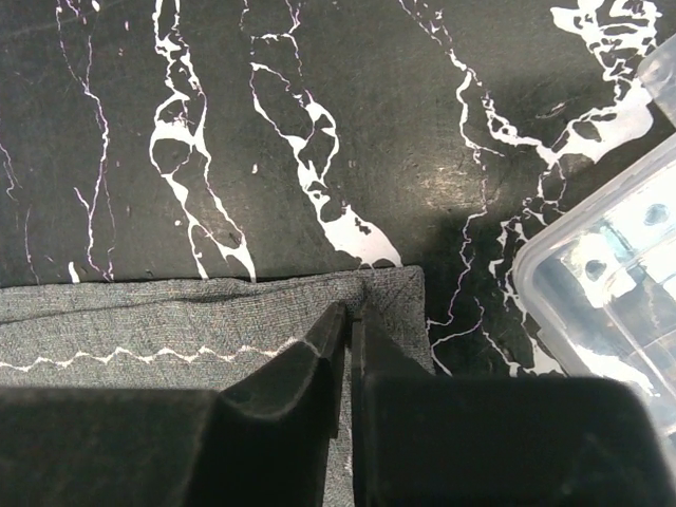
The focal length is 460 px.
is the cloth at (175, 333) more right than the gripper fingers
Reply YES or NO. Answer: NO.
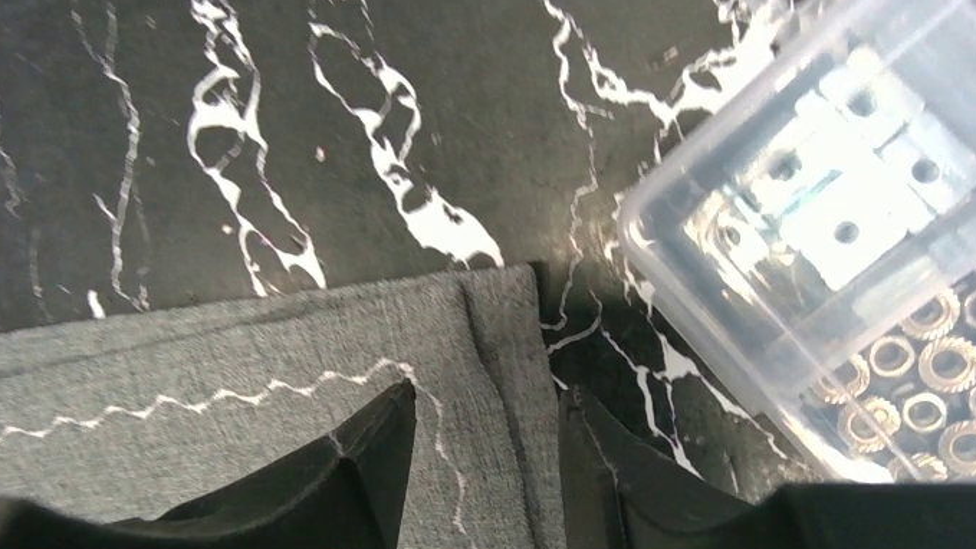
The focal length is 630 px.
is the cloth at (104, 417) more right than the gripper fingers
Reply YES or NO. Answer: NO.
